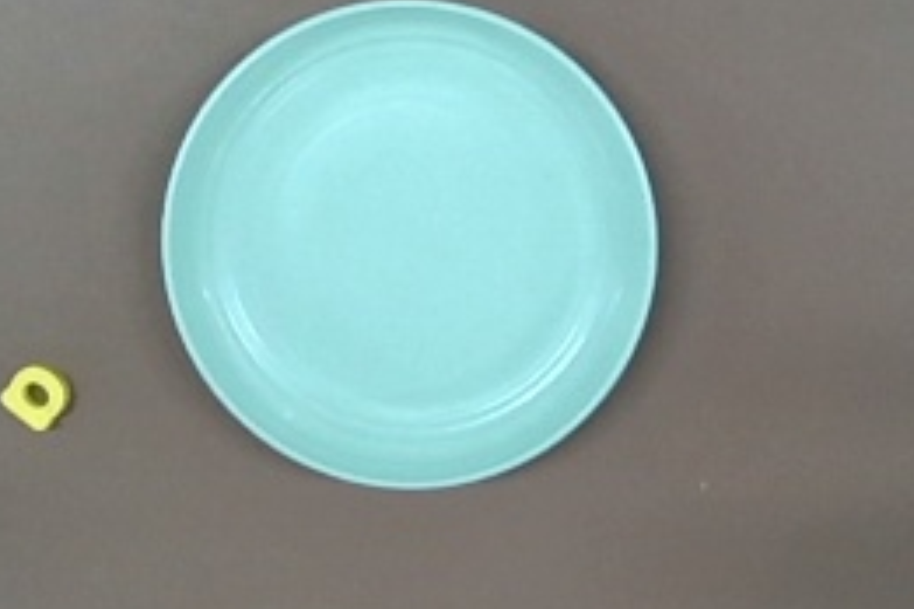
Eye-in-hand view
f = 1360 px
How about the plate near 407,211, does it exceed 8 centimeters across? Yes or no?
yes
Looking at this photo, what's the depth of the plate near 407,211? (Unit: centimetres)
56.2 centimeters
